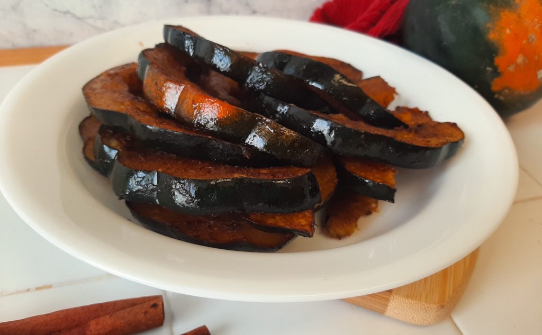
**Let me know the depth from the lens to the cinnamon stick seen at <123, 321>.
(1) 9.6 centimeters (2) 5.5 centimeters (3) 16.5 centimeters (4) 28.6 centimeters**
4

